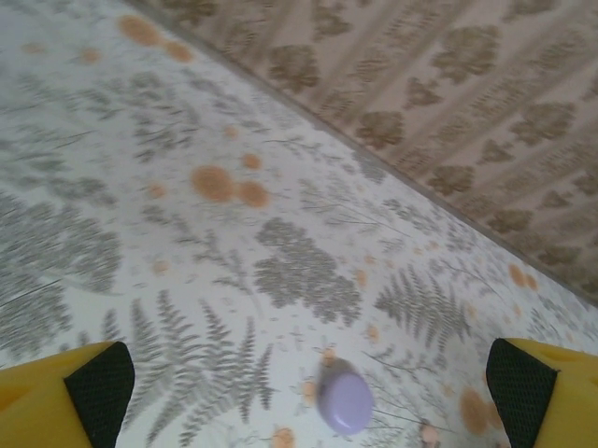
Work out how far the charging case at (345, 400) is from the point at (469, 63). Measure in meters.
approx. 0.375m

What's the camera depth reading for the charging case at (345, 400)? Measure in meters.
approx. 0.293m

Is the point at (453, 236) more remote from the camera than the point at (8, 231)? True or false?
true

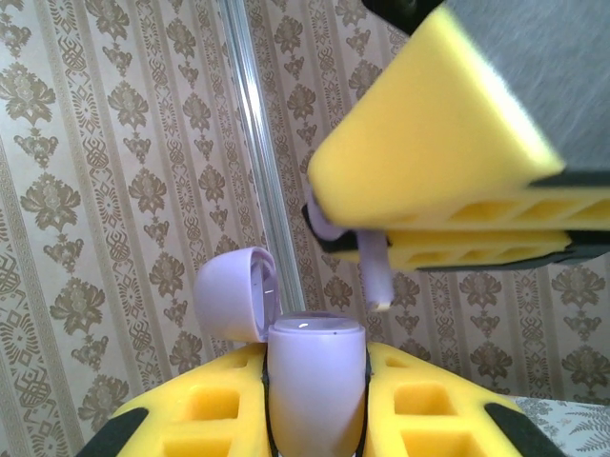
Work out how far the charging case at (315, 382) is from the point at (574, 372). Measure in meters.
approx. 0.713m

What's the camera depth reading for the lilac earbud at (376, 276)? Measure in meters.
approx. 0.079m

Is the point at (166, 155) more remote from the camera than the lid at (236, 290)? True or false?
true

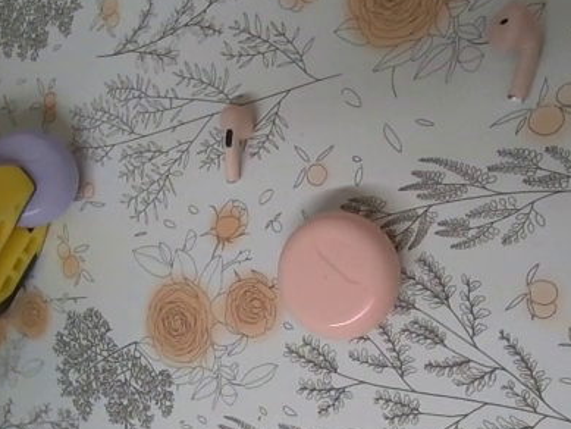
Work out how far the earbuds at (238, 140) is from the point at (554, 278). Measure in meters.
approx. 0.138m

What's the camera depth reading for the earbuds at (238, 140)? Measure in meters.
approx. 0.252m

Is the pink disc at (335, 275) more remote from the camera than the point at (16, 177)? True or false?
false

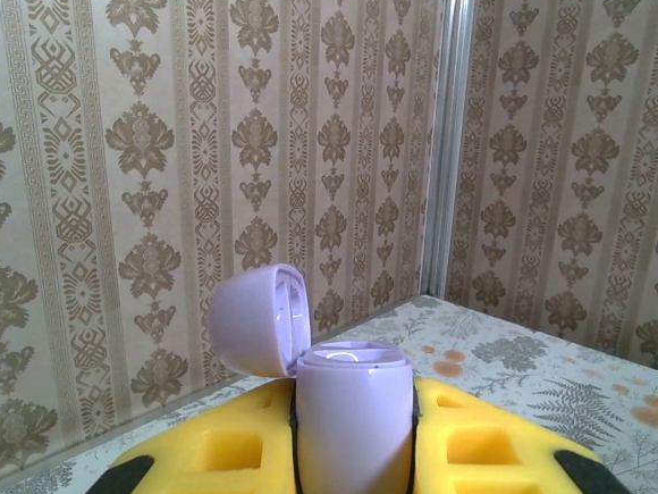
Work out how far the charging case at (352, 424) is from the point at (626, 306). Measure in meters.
approx. 0.769m

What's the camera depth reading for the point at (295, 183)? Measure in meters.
approx. 0.613m

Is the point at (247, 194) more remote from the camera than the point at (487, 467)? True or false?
true

